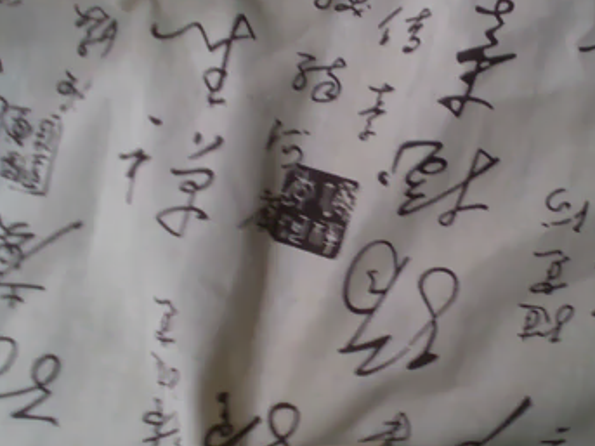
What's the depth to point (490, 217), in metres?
0.284

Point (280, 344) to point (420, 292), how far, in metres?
0.056

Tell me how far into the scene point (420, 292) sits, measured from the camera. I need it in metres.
0.287

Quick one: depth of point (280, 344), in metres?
0.296

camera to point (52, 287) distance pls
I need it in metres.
0.315

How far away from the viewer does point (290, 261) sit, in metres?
0.297

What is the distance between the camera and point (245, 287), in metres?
0.300

